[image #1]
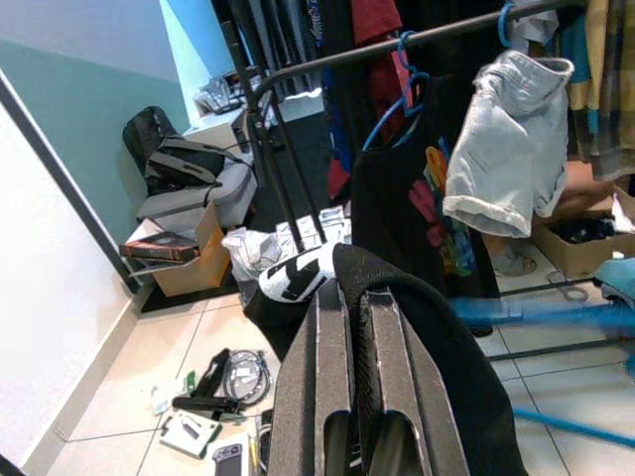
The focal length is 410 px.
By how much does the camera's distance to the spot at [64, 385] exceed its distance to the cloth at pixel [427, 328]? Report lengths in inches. 47.6 in
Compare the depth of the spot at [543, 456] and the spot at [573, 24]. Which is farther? the spot at [543, 456]
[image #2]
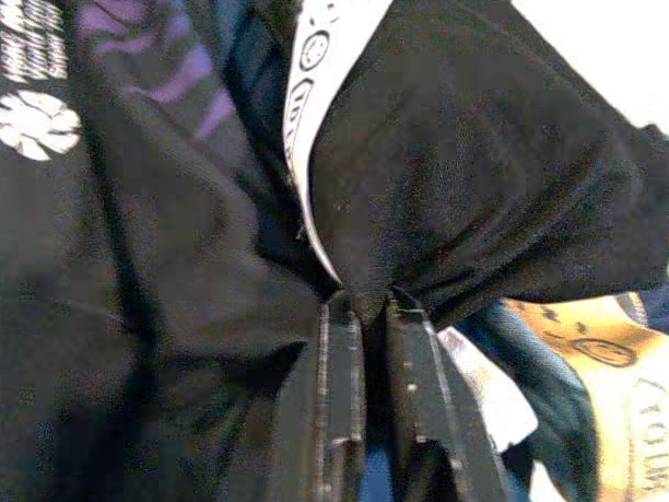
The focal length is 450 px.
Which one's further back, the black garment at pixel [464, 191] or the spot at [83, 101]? the spot at [83, 101]
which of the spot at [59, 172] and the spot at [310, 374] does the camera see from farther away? the spot at [59, 172]
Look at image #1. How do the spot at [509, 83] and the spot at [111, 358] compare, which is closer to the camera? the spot at [509, 83]
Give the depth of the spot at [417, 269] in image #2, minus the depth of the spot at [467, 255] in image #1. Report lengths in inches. -29.2 in
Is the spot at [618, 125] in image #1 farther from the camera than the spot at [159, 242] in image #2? yes
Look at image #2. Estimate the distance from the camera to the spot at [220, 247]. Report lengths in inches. 4.1 in
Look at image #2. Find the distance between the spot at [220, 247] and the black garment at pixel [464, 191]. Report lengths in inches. 2.2 in
